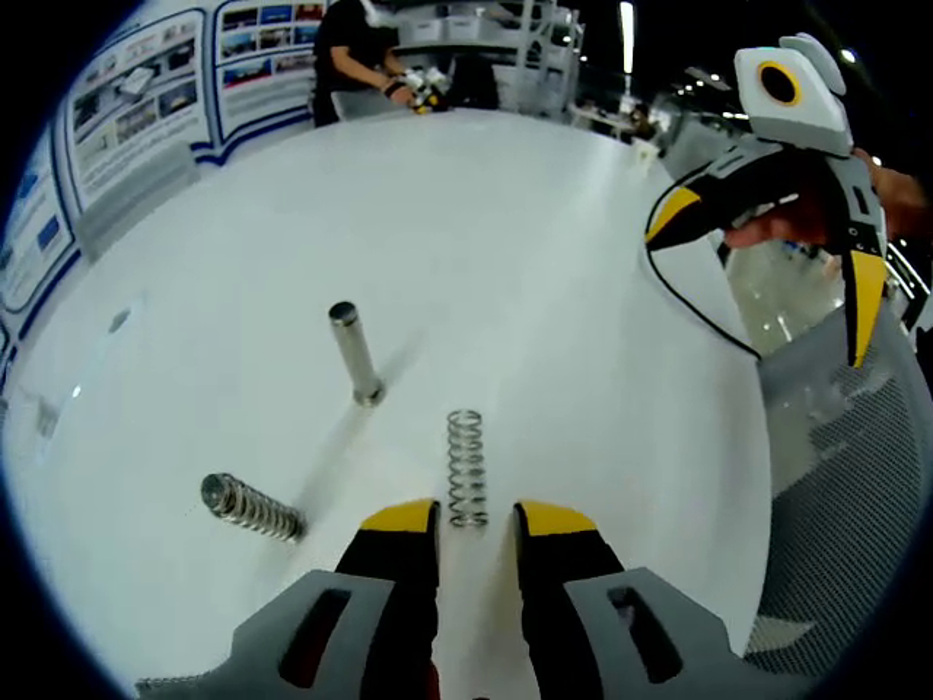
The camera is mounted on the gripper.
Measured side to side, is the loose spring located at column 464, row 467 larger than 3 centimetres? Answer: No
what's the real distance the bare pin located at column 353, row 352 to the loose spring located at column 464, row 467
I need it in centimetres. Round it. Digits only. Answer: 7
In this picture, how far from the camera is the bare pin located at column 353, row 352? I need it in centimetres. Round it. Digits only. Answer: 12
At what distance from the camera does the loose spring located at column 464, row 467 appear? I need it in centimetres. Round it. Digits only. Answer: 13
